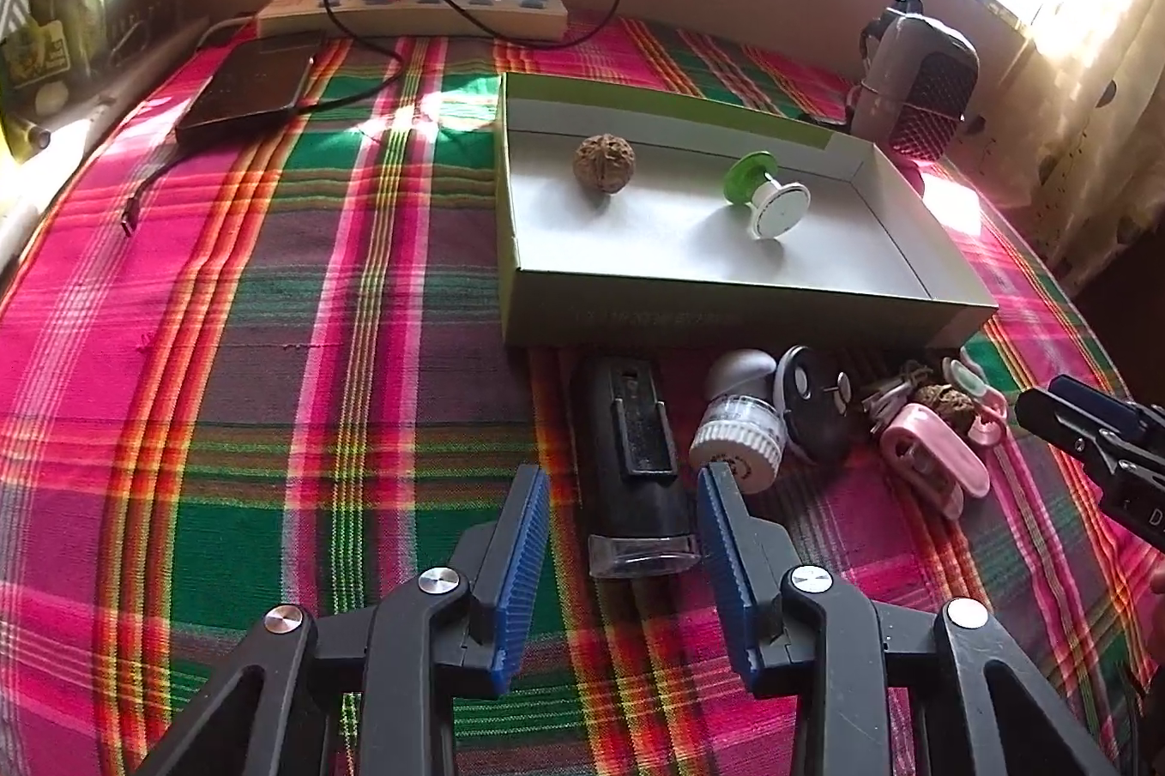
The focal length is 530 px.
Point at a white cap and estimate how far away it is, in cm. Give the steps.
Location: (738, 440)
Edge pixels: (701, 422), (782, 459)
Size in pixels = sqrt((782 - 701)**2 + (459 - 422)**2) = 89 px
True size ~ 2.6 cm
Distance = focal length * true size / size in pixels = 530 * 2.6 / 89 = 15.5 cm
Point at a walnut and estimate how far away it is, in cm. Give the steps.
Location: (605, 163)
Edge pixels: (572, 164), (635, 164)
Size in pixels = 635 - 572 = 63 px
True size ~ 2.8 cm
Distance = focal length * true size / size in pixels = 530 * 2.8 / 63 = 23.6 cm
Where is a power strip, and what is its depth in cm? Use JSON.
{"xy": [416, 11], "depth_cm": 32.4}
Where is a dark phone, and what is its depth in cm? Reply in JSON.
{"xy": [249, 93], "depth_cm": 22.2}
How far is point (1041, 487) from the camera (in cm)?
20.0
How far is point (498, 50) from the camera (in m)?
0.343
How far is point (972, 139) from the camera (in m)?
0.662
